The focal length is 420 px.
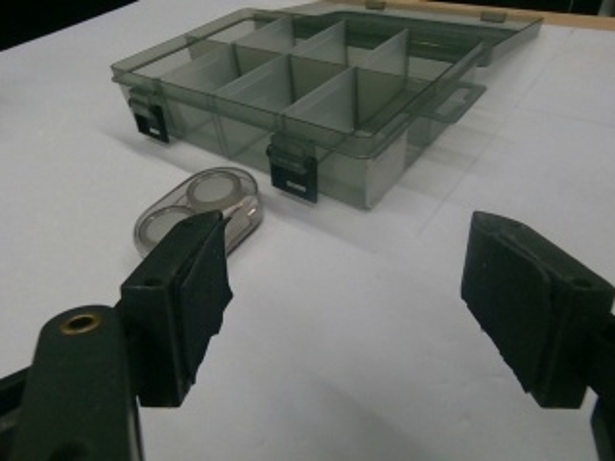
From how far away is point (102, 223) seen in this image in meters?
0.217

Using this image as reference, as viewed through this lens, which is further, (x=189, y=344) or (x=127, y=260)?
(x=127, y=260)

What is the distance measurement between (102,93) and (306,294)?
0.277 meters

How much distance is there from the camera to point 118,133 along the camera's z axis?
28.7 cm

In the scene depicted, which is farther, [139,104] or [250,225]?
[139,104]

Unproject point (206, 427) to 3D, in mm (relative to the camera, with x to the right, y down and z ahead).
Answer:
(-33, 64, 135)

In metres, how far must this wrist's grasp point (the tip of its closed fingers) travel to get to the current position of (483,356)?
0.069

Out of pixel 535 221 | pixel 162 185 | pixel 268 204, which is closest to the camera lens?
pixel 535 221

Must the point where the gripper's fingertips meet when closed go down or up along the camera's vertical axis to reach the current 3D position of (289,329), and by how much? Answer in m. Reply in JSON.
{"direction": "down", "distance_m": 0.031}

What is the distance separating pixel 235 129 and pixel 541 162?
16.1 centimetres

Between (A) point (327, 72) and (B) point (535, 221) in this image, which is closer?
(B) point (535, 221)

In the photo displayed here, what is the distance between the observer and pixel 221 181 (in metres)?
0.203

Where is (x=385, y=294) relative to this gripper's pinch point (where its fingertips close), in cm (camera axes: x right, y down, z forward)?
(2.1, 1.9, 5.3)

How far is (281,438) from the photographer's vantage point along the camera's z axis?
0.130m

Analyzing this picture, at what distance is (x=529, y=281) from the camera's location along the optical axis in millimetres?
77

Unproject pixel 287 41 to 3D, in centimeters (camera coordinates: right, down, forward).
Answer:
(-1.5, -14.3, 31.4)

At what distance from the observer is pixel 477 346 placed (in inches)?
5.70

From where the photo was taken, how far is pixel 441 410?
0.131 meters

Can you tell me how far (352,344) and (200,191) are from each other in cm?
10.2

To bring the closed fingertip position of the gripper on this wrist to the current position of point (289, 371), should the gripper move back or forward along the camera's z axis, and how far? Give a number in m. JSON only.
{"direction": "forward", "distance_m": 0.034}

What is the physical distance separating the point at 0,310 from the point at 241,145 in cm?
13.4

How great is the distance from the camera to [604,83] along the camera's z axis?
269 millimetres

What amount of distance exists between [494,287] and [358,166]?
0.104 m

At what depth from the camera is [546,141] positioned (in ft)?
0.751

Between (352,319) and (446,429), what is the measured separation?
4.9 centimetres

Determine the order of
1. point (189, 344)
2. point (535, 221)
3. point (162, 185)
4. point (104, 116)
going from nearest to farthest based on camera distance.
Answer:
point (189, 344)
point (535, 221)
point (162, 185)
point (104, 116)

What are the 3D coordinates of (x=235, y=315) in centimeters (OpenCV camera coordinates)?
(-2.8, 3.4, 16.6)
